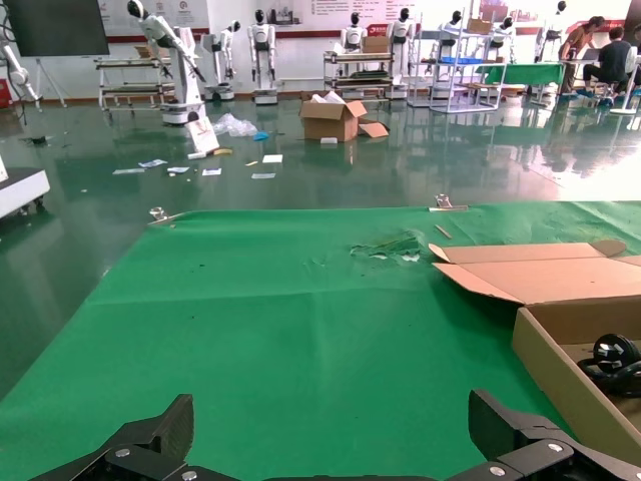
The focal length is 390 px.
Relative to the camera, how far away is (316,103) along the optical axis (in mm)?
3935

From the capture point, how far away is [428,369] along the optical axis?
0.399 m

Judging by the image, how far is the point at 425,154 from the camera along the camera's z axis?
3580 mm

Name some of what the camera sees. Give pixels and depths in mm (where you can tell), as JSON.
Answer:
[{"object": "green mat", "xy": [336, 441], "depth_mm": 330}, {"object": "holed box", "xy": [561, 342]}]

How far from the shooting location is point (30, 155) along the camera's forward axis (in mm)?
3696

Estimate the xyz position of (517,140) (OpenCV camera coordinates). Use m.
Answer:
(1.990, -0.975, 3.893)

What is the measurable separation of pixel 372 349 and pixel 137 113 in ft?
18.430

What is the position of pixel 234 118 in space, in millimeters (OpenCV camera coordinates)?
(-948, -1369, 4486)

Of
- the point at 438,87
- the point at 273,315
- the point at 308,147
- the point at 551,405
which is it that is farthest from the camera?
the point at 438,87

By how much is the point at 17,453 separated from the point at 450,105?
5253 mm

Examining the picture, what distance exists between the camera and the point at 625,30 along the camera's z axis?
15.444 feet

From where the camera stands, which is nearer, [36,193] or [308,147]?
[36,193]

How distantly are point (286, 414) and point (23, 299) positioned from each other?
6.144 feet

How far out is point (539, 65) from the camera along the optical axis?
4.888 m

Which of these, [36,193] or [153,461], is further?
[36,193]

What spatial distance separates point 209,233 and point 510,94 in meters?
5.901

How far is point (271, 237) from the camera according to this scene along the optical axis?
686 millimetres

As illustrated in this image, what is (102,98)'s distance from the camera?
208.34 inches
